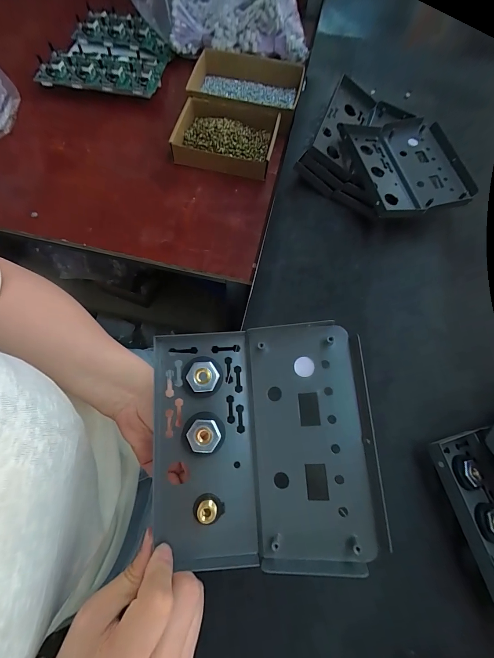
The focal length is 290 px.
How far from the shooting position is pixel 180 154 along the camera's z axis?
0.503 meters

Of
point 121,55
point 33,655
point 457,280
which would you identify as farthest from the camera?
point 121,55

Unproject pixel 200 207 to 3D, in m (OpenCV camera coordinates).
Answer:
(-0.079, -0.205, 0.486)

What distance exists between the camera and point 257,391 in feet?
0.721

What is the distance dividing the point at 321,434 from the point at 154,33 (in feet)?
2.732

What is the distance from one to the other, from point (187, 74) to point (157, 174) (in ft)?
0.829

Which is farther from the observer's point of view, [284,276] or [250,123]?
[250,123]

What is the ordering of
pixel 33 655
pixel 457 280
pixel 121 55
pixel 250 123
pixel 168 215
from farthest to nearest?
pixel 121 55 → pixel 250 123 → pixel 168 215 → pixel 457 280 → pixel 33 655

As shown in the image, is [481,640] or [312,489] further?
[481,640]

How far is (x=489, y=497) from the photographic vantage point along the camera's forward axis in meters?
0.278

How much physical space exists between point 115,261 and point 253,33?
61.9 centimetres

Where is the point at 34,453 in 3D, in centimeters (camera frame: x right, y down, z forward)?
(-13.3, 7.8, 17.9)

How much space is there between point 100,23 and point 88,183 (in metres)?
0.402

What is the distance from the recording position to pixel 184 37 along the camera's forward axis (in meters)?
0.580

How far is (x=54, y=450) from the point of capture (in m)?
0.191

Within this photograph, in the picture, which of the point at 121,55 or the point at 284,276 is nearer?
the point at 284,276

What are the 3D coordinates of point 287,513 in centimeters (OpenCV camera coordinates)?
(2.8, 12.7, 19.6)

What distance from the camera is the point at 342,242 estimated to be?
1.327 feet

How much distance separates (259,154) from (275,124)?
71mm

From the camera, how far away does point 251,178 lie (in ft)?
1.674

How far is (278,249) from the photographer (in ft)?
1.300

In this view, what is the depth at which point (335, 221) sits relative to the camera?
419 millimetres

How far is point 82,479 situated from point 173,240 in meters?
0.348
